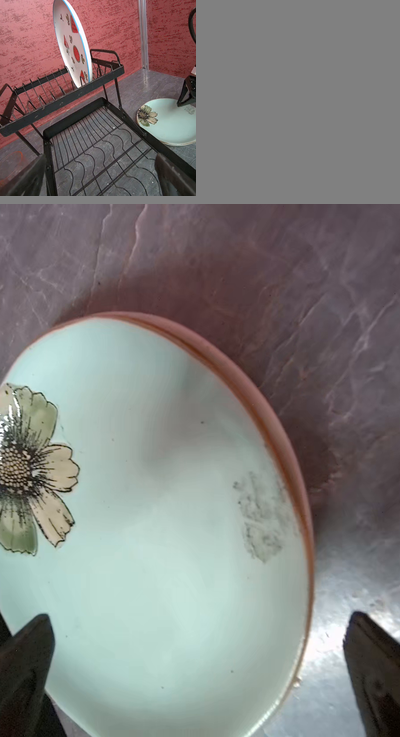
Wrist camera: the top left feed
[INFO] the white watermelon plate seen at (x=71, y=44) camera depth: 28.4 centimeters.
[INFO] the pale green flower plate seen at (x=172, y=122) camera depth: 37.1 centimeters.
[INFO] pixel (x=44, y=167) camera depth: 9.4 centimeters.
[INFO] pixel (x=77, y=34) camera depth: 23.3 centimeters.
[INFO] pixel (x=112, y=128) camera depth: 41.3 centimeters.
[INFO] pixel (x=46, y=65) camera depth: 53.0 centimeters.
